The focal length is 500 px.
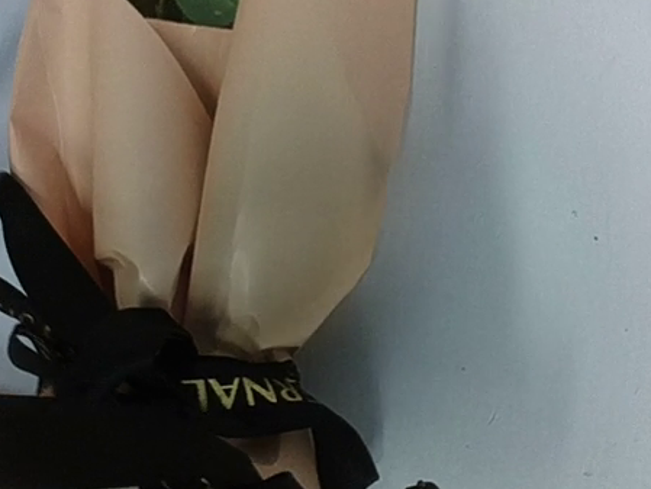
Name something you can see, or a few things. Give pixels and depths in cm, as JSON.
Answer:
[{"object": "ribbon", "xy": [225, 393], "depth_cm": 12.4}]

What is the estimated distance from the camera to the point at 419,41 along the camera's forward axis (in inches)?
8.33

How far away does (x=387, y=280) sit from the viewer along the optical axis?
190 mm

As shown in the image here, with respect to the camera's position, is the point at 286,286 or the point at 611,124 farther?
the point at 611,124

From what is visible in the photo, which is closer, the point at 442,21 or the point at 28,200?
the point at 28,200

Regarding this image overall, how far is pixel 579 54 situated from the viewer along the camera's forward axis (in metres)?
0.194

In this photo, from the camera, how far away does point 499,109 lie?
0.196 metres

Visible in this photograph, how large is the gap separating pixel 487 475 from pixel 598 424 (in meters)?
0.046

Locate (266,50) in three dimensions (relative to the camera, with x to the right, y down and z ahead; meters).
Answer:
(-0.019, -0.061, 0.149)

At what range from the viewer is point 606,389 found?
0.162 m

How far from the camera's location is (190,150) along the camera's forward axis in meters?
0.163

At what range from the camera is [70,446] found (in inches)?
3.16

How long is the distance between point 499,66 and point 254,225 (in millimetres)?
131

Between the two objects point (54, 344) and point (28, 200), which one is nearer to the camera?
point (54, 344)

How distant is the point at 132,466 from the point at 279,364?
0.070 metres

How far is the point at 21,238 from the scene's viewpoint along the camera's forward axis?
0.151 m

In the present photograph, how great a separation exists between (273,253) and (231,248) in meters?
0.013

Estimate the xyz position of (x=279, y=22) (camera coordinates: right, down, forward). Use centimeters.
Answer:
(-1.5, -7.1, 14.9)
